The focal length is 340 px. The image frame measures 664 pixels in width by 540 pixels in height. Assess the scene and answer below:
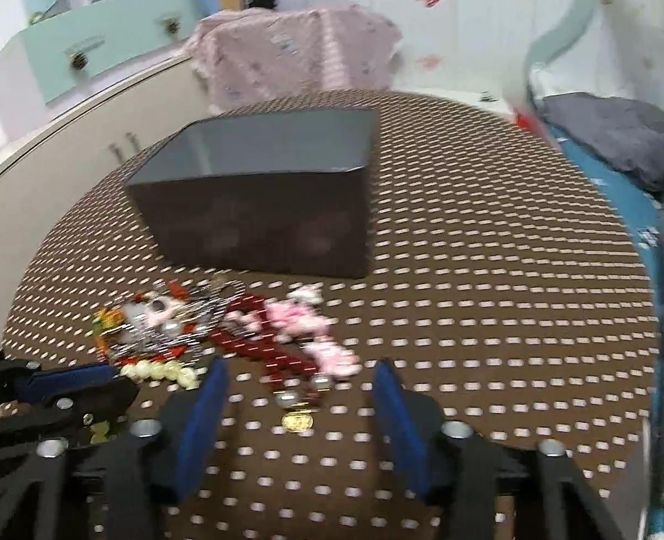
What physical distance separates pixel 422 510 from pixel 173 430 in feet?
0.317

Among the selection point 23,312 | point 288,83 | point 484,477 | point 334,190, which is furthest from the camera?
point 288,83

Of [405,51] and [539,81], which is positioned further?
[405,51]

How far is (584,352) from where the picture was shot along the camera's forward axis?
140 millimetres

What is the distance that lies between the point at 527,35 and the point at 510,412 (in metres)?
1.722

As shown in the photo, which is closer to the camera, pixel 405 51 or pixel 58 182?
pixel 58 182

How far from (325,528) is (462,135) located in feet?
1.147

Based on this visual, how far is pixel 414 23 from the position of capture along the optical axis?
1251 mm

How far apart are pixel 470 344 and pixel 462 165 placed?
0.181 metres

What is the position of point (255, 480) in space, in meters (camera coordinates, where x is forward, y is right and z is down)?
(0.116, -0.029, 0.085)

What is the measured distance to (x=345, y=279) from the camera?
0.626ft

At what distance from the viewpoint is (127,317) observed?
170 millimetres

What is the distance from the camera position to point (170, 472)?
0.059 m

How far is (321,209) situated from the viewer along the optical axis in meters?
0.160

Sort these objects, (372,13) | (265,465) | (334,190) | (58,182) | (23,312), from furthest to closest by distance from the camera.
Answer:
(372,13), (58,182), (23,312), (334,190), (265,465)

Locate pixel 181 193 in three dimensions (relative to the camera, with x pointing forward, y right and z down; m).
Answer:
(0.165, -0.079, -0.042)

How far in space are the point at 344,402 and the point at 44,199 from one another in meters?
0.790

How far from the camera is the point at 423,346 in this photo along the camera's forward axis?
0.156 meters

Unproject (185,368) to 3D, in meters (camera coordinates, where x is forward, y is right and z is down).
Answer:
(0.153, -0.073, 0.049)

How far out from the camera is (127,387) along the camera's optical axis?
131mm

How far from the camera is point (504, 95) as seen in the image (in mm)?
1351

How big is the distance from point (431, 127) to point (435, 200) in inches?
5.75

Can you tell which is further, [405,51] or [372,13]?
[405,51]
